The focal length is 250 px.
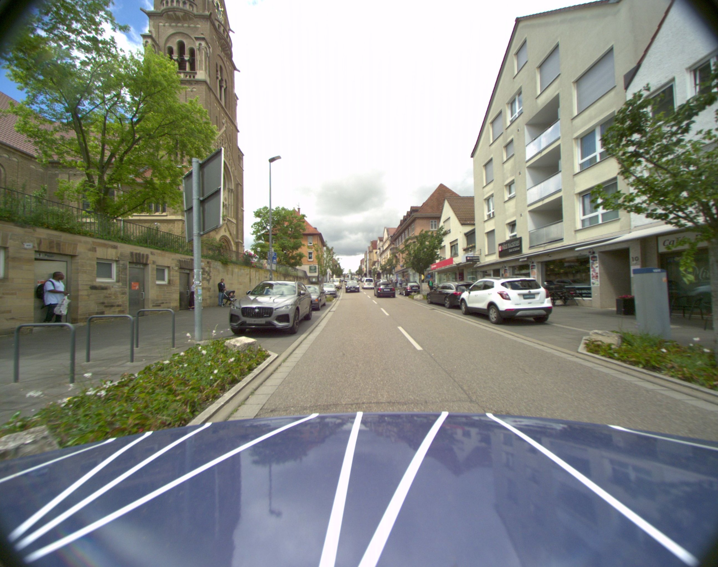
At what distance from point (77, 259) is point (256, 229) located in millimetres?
38602

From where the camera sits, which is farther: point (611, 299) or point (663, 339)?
point (611, 299)

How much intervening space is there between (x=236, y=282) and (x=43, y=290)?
10278 millimetres

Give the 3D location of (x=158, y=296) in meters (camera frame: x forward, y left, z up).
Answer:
(11.67, 9.35, -0.48)

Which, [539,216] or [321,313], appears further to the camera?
[539,216]

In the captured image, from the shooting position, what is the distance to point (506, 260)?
57.3ft

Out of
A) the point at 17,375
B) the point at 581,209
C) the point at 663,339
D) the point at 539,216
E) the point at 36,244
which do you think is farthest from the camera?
the point at 539,216

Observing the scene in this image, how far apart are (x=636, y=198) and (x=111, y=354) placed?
36.2 ft

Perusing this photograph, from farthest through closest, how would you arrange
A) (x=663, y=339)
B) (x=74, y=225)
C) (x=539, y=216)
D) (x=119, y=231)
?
(x=539, y=216)
(x=119, y=231)
(x=74, y=225)
(x=663, y=339)

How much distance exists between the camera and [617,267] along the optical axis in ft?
36.5

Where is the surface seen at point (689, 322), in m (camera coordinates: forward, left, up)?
(7.77, -10.14, -1.12)

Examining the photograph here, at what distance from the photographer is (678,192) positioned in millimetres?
3727

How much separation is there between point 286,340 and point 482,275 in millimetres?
18645

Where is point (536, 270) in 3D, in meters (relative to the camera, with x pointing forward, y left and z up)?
(14.89, -10.37, 0.93)

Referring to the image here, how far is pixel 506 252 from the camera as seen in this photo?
17612mm

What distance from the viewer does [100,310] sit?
9274 millimetres

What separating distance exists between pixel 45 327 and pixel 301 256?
3588 centimetres

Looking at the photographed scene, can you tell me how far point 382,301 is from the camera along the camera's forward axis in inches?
722

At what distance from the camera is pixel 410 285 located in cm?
2435

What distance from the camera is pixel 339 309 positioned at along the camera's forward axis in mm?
15331

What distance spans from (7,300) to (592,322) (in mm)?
17725

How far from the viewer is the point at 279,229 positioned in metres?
45.5

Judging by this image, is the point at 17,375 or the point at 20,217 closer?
the point at 17,375
